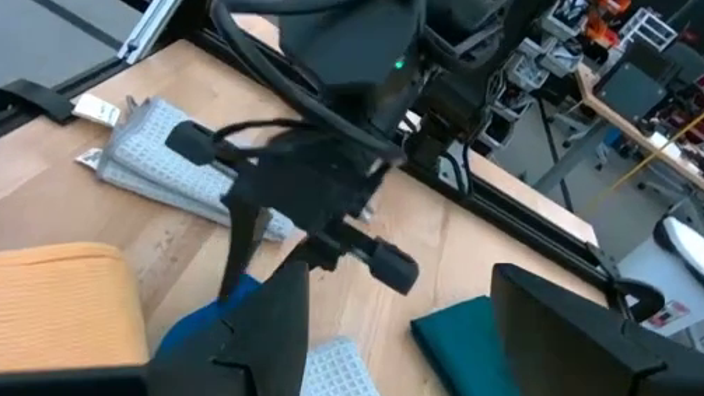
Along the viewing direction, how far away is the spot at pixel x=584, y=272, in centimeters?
67.6 centimeters
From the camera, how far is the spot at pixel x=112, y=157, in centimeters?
38.9 centimeters
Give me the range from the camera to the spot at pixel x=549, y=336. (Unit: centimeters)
7.9 centimeters
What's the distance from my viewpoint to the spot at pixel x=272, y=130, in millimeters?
558 millimeters
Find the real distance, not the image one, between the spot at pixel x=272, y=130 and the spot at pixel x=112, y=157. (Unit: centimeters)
20.5 centimeters
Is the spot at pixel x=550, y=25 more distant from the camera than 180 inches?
no
